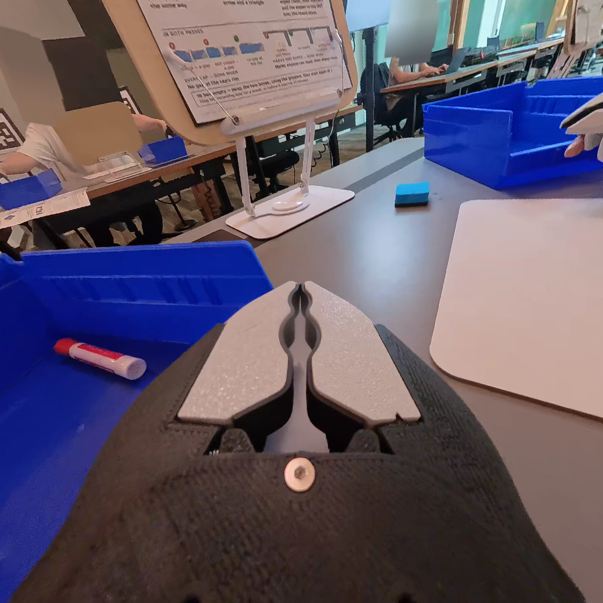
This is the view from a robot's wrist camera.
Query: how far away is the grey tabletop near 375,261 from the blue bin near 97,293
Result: 29.4 cm.
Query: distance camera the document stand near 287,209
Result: 47.1 cm.
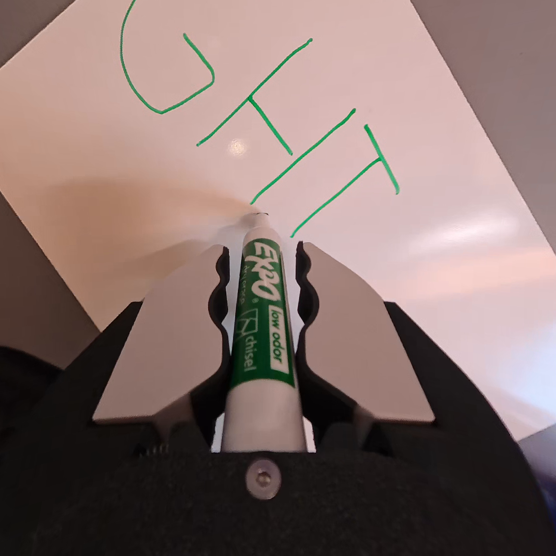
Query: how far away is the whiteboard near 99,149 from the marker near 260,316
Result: 14.3 cm.
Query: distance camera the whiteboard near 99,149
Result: 15.7 cm.
